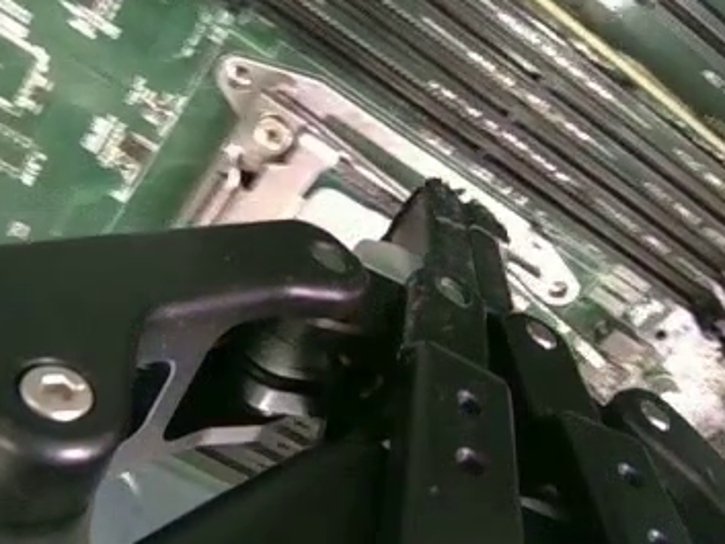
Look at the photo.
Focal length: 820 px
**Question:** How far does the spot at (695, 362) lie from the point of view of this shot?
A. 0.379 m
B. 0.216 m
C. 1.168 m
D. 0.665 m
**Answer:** B

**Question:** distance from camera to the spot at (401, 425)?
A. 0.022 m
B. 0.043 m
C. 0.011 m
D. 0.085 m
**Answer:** D

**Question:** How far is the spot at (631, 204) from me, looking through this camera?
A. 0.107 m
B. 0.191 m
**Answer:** B

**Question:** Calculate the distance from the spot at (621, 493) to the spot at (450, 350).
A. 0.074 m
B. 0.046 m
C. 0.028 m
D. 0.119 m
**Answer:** C

